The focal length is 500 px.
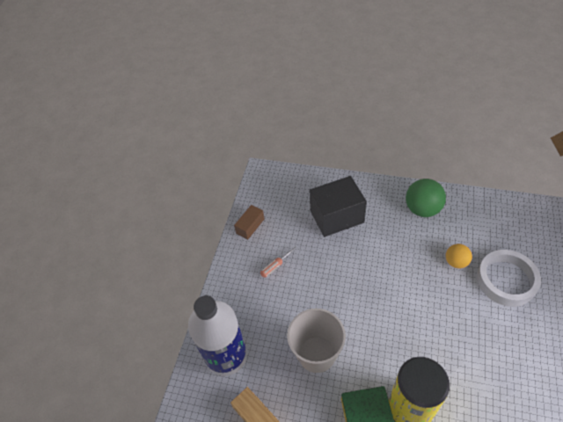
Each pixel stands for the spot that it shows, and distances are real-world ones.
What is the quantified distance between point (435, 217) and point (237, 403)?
489 millimetres

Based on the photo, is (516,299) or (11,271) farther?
(11,271)

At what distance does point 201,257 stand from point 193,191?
1.162 ft

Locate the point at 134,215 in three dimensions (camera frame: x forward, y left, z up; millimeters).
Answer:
(2189, 643, -21)

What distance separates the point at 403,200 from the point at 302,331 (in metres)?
0.343

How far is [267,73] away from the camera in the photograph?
2709 mm

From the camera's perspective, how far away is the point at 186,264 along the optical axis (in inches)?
79.61

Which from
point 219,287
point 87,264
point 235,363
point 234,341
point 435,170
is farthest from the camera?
point 435,170

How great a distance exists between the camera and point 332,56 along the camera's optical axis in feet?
9.043

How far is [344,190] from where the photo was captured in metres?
0.906

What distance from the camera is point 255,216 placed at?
3.064 feet

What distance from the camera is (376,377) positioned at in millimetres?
770

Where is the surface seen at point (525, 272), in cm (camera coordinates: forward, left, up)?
(85.6, -41.7, -10.6)

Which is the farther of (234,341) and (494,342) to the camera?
(494,342)

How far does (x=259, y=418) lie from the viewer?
71.8 cm

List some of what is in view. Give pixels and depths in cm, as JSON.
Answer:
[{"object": "cup", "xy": [316, 338], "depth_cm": 81.0}, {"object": "ball", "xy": [458, 256], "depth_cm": 84.2}, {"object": "screwdriver", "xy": [274, 265], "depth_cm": 88.5}]

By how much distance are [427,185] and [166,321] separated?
1286 mm

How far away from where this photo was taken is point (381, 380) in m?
0.767
